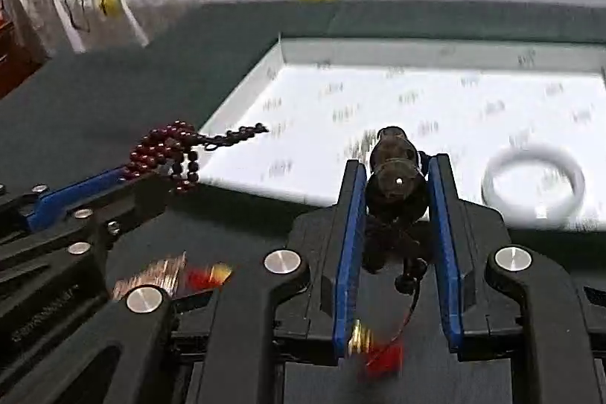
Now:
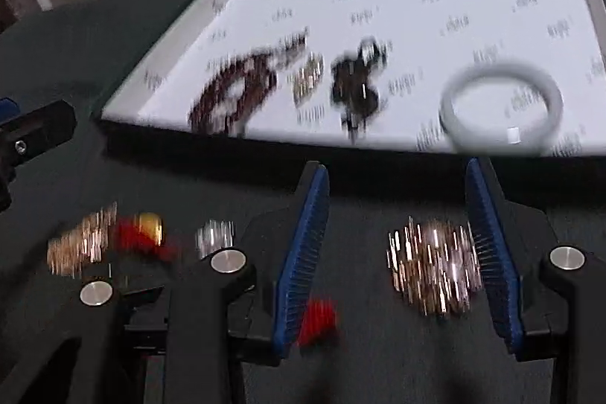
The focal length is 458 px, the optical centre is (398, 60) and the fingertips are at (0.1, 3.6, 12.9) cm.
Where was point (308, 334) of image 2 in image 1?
[377, 369]
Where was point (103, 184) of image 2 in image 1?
[168, 234]
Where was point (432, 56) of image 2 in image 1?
[473, 138]
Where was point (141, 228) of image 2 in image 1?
[212, 277]
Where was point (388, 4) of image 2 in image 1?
[432, 86]
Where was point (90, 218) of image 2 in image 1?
[157, 264]
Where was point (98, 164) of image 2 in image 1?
[161, 215]
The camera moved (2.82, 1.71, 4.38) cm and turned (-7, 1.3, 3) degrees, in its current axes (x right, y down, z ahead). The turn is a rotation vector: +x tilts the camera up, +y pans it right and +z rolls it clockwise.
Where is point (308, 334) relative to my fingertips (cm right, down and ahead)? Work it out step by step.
In image 1: (377, 369)
Lens distortion: too large to triangulate
Depth by eye ≈ 15.7 cm
Right of the camera ≈ -3.6 cm
Down from the camera ≈ 11.0 cm
From the fingertips = (right, down, depth) - fingertips = (-3.6, 11.0, 15.7) - (0.1, 3.6, 12.9) = (-3.7, 7.4, 2.8) cm
Between the fingers? no
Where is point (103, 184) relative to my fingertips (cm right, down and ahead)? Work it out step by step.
In image 1: (168, 234)
Lens distortion: too large to triangulate
Depth by eye ≈ 24.6 cm
Right of the camera ≈ -19.3 cm
Down from the camera ≈ 8.1 cm
From the fingertips = (right, down, depth) - fingertips = (-19.3, 8.1, 24.6) - (0.1, 3.6, 12.9) = (-19.4, 4.5, 11.7) cm
Between the fingers? no
